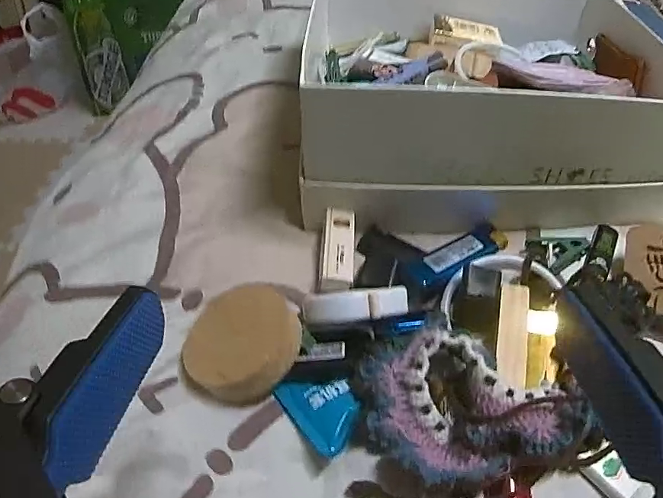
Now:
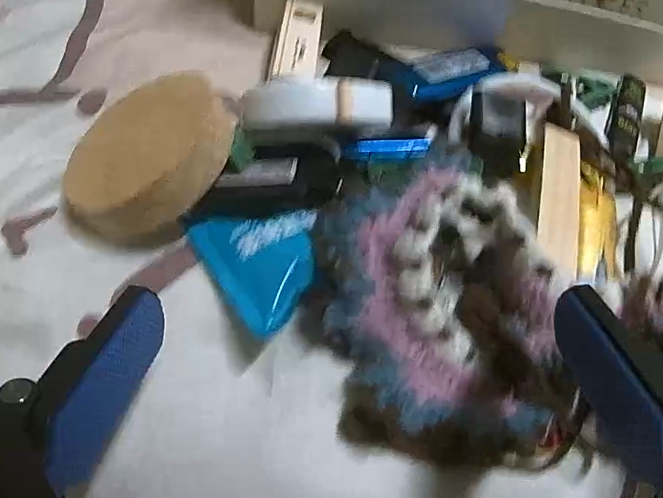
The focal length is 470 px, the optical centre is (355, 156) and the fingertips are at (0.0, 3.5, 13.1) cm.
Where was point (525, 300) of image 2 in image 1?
[478, 401]
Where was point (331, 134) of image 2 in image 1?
[366, 323]
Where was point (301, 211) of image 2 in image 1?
[349, 373]
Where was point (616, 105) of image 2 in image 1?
[588, 256]
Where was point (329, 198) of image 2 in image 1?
[362, 352]
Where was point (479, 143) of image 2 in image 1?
[463, 301]
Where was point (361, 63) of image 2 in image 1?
[385, 261]
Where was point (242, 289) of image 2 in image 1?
[313, 427]
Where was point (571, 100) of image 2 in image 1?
[532, 267]
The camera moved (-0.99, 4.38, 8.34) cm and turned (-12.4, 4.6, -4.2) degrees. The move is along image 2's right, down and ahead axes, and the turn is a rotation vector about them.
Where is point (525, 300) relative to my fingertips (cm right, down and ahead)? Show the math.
Same point in image 1: (478, 401)
Lens distortion: too large to triangulate
Depth ≈ 12.4 cm
Right of the camera ≈ 4.9 cm
Down from the camera ≈ 4.1 cm
Offset = (right, down, depth) − fingertips = (4.9, 4.1, 12.4) − (0.0, 3.5, 13.1) = (4.9, 0.6, -0.7) cm
Would the fingertips close on that exact spot? maybe
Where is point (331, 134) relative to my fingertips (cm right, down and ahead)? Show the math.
Same point in image 1: (366, 323)
Lens distortion: too large to triangulate
Depth ≈ 16.9 cm
Right of the camera = (x − centre x) × depth ÷ focal length = (331 − 355) × 16.9 ÷ 470 = -0.9 cm
Down from the camera = (y − centre y) × depth ÷ focal length = (134 − 156) × 16.9 ÷ 470 = -0.8 cm
Offset = (right, down, depth) − fingertips = (-0.9, -0.8, 16.9) − (0.0, 3.5, 13.1) = (-0.9, -4.3, 3.8) cm
Would the fingertips close on that exact spot? no
